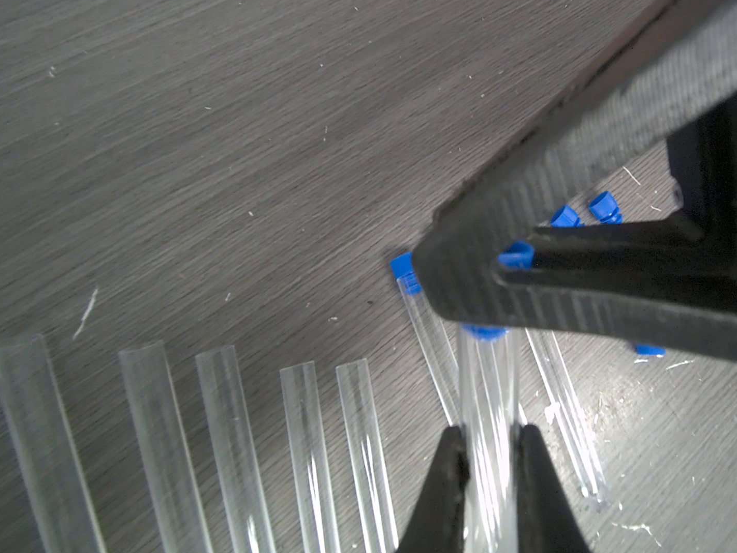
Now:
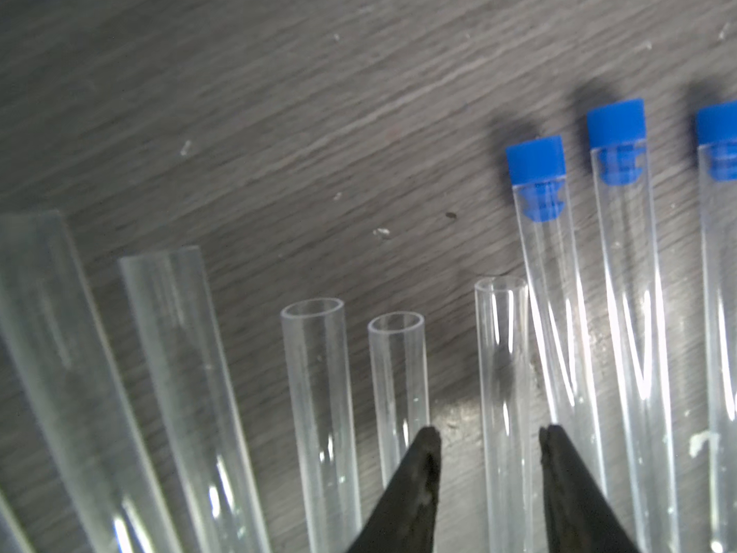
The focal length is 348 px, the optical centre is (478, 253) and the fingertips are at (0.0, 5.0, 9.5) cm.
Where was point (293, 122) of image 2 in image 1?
[283, 272]
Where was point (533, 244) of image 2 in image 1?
[414, 311]
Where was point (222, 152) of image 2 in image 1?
[246, 295]
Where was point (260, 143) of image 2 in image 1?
[266, 286]
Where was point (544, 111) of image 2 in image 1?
[410, 241]
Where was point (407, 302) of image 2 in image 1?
[352, 356]
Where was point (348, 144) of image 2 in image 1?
[312, 277]
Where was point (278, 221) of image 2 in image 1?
[276, 325]
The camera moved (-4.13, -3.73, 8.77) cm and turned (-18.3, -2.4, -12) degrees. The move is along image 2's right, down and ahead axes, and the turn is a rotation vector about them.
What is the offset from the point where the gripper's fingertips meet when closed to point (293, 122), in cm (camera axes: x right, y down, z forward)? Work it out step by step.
In image 1: (283, 272)
Lens distortion: small, but non-square pixels can throw off triangulation
Depth ≈ 9.3 cm
Right of the camera ≈ -4.9 cm
Down from the camera ≈ -3.3 cm
From the fingertips = (right, down, depth) - fingertips = (-4.9, -3.3, 9.3) - (0.0, 5.0, 9.5) = (-4.9, -8.3, -0.2) cm
Between the fingers? no
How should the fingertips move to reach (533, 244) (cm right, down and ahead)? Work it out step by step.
In image 1: (414, 311)
Lens distortion: small
Corrected for the turn = (414, 311) rotated by (18.3, 2.4, 12) degrees = (430, 187)
Shift in x = 430 - 533 = -103 px
Pixels from centre = 430 - 478 = -48 px
Depth = (focal length * move right - pixels from centre * move ahead) / shift = (348 * (-4.13) - (-48) * 8.77) / (-103) = (-1437.24 - (-420.96)) / (-103) = -1016.28 / (-103) = 9.9 cm
Right of the camera = (x - centre x) * depth / focal length = (533 - 478) * 9.9 / 348 = 1.6 cm
Down from the camera = (y - centre y) * depth / focal length = (244 - 253) * 9.9 / 348 = -0.3 cm
From the fingertips = (right, down, depth) - fingertips = (1.6, -0.3, 9.9) - (0.0, 5.0, 9.5) = (1.6, -5.3, 0.4) cm
Between the fingers? no
